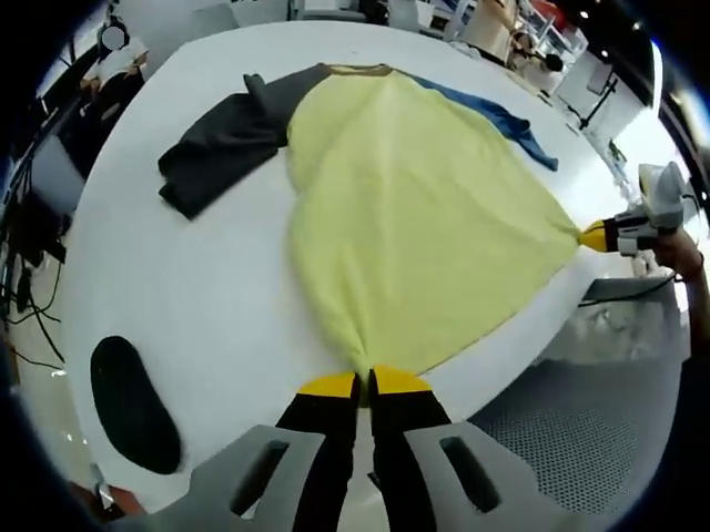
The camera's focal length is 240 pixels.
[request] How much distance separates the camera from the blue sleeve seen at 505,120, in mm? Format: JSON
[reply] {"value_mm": 329}
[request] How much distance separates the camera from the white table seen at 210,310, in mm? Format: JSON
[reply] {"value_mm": 129}
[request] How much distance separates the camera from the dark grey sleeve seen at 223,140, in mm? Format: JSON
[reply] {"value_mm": 171}
